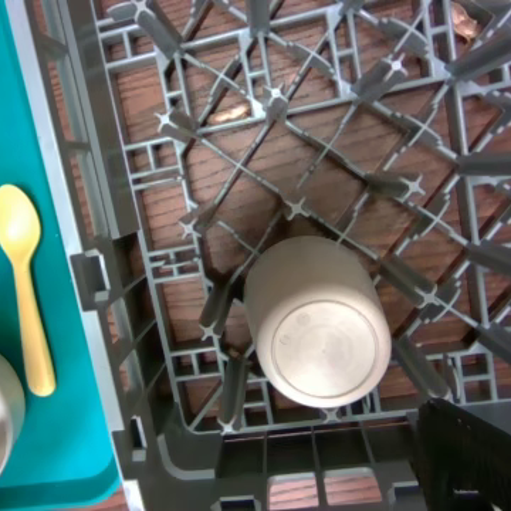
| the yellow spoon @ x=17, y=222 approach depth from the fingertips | 0.231 m |
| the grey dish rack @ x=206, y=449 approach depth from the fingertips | 0.153 m |
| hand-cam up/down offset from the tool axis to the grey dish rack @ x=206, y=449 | down 0.175 m |
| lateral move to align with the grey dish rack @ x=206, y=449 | right 0.007 m |
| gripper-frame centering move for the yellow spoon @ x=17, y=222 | left 0.126 m / down 0.043 m |
